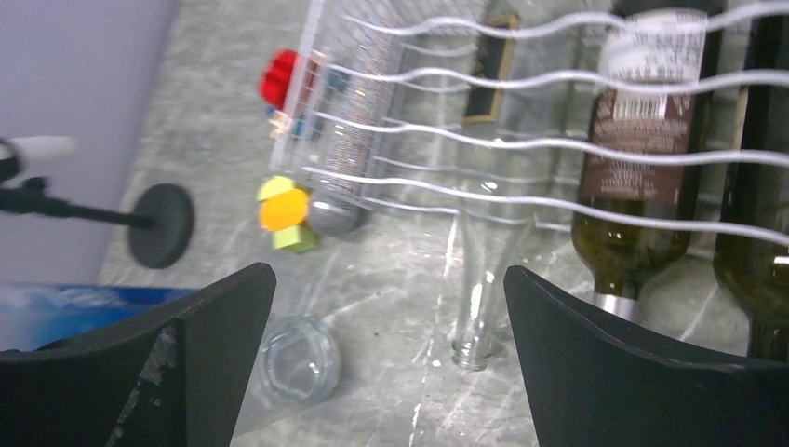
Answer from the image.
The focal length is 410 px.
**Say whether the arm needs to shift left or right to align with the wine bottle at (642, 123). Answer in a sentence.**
Horizontally, the wine bottle at (642, 123) is offset from the gripper to the right.

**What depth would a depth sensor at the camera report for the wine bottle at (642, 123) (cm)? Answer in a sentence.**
The wine bottle at (642, 123) is at a depth of 25.7 centimetres.

